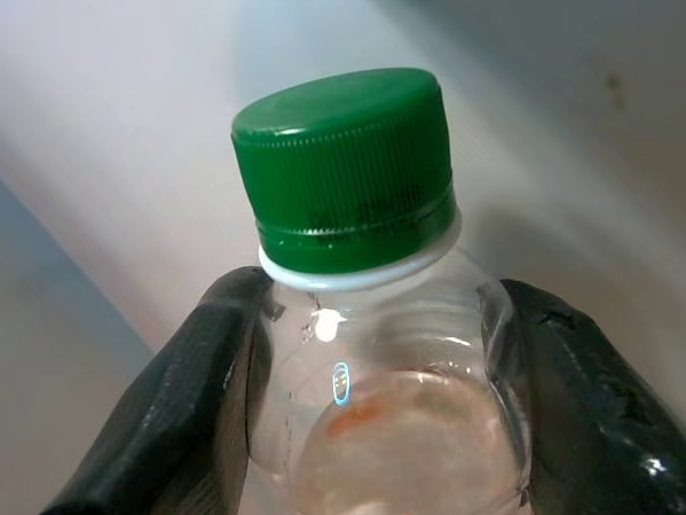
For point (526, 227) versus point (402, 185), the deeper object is point (526, 227).
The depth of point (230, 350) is 6.8 centimeters.
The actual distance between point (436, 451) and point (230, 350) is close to 4.8 centimeters.
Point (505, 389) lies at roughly 8.3 centimeters from the camera.
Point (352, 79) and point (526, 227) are 4.6 centimeters apart.
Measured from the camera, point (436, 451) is 9.0 centimeters away.
